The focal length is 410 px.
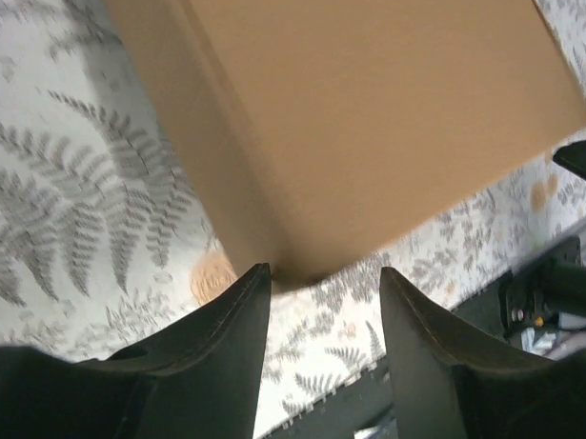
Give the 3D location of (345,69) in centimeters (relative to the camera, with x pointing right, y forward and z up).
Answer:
(2.2, 16.8, 6.2)

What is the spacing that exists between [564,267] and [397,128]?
40.6 cm

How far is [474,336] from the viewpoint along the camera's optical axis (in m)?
0.080

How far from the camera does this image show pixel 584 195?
0.546 m

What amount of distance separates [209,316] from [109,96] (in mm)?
164

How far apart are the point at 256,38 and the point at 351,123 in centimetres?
4.7

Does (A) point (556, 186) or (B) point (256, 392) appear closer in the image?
(B) point (256, 392)

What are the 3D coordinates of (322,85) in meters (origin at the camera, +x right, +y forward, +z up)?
(0.012, 0.161, 0.053)

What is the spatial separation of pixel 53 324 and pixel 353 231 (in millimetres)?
157

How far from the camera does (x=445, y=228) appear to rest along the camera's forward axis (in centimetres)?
37.3

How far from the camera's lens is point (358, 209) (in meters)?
0.156

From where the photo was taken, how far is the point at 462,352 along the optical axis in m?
0.070

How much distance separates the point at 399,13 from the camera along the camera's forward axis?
188mm

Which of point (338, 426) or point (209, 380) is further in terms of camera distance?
point (338, 426)

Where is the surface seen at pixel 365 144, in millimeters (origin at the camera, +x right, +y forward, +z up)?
(30, 165, 31)

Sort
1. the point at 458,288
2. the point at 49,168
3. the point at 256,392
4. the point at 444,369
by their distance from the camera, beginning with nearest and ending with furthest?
the point at 444,369 < the point at 256,392 < the point at 49,168 < the point at 458,288

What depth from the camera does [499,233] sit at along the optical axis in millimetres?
426

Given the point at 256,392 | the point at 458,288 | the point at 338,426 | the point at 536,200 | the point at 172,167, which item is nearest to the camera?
the point at 256,392

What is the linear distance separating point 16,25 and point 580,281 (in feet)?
1.735

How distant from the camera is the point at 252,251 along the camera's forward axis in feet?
0.549

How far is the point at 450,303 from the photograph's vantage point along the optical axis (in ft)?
1.265

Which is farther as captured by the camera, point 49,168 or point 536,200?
point 536,200

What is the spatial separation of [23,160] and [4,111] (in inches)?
0.87
